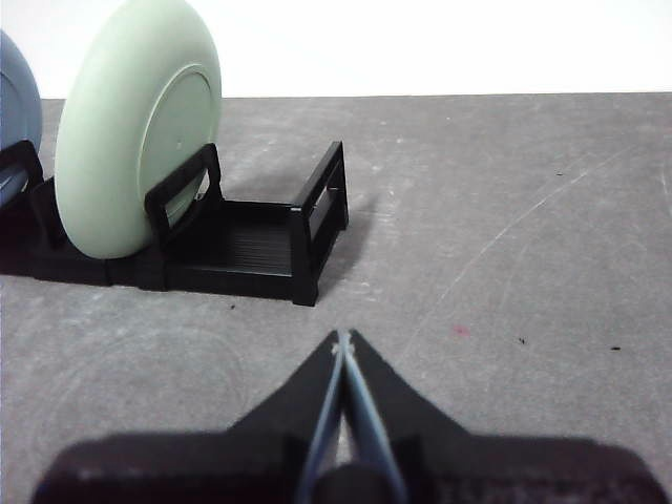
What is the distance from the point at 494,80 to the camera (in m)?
0.719

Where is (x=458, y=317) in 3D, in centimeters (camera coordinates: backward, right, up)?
(-31.5, 7.6, -4.5)

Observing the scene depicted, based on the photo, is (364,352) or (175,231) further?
(175,231)

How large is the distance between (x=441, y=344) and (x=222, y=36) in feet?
2.196

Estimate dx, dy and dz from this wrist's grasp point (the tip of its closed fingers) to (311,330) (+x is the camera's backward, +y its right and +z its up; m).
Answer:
(-0.181, -0.022, -0.027)

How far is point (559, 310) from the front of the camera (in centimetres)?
31.3

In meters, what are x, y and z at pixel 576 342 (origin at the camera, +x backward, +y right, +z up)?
(-0.288, 0.141, -0.056)

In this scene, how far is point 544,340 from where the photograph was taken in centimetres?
29.2

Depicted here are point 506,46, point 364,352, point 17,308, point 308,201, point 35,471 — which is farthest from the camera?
point 506,46

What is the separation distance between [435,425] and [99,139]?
0.262 m

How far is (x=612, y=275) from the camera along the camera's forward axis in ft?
1.111

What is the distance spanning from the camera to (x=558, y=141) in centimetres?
54.8

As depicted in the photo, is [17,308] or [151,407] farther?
[17,308]

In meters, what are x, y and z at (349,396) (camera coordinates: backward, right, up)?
(-0.111, 0.001, -0.034)

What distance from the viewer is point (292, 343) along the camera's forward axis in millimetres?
305

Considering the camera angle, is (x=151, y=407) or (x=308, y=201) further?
(x=308, y=201)

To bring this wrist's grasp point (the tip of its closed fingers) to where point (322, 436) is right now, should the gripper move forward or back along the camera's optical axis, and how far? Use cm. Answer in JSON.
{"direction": "back", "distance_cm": 4.3}

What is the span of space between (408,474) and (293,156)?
1.738ft

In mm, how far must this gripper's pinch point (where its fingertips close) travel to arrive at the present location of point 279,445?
78

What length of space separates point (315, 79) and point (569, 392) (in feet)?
2.120

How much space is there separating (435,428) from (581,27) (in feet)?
2.436

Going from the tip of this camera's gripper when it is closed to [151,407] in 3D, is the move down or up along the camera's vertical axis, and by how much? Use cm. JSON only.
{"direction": "down", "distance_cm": 6.3}

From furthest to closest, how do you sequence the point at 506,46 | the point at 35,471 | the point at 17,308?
the point at 506,46, the point at 17,308, the point at 35,471

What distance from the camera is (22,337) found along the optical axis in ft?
1.069

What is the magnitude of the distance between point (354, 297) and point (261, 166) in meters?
0.270

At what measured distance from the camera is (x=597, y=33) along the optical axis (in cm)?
66.0

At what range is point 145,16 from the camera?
11.05 inches
